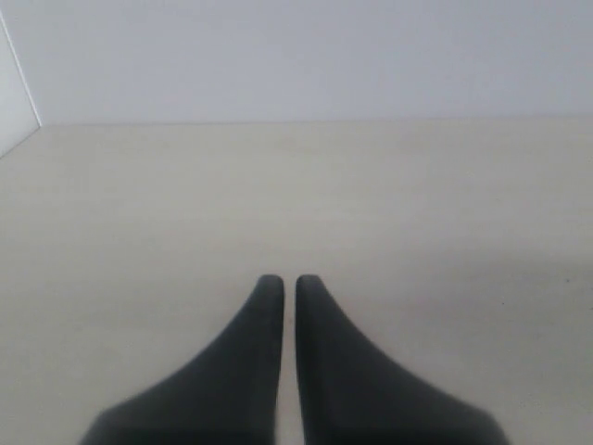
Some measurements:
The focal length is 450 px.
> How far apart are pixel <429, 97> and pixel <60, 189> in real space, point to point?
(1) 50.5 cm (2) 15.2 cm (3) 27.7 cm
(1) 50.5 cm
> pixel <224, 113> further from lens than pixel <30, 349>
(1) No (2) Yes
(2) Yes
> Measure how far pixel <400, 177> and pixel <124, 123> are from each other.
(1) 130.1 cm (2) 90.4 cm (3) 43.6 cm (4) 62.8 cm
(3) 43.6 cm
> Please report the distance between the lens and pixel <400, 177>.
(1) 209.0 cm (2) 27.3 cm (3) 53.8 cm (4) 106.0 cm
(3) 53.8 cm
